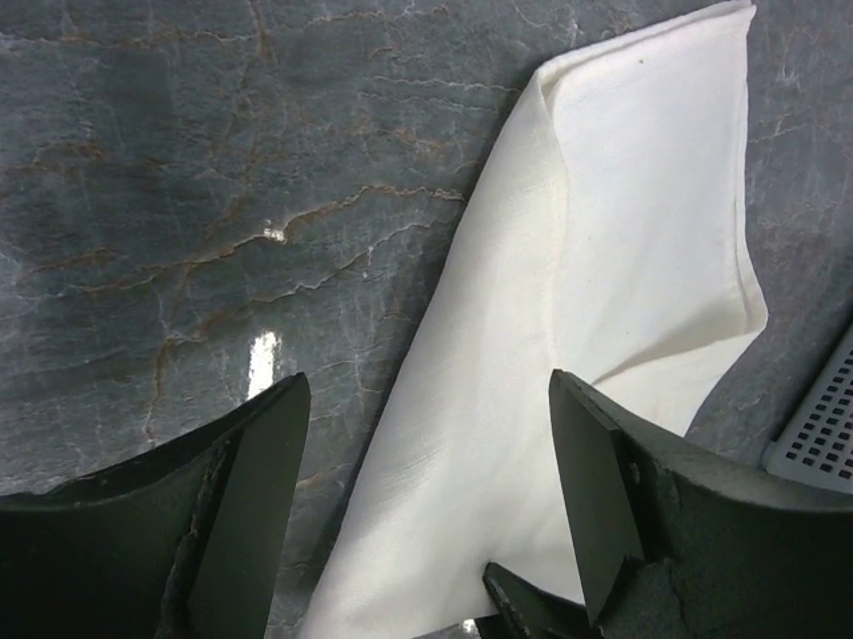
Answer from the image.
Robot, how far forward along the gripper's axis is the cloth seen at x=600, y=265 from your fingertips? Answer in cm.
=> 10.8 cm
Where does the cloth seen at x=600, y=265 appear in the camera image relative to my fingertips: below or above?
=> above
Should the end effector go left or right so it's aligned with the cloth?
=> right
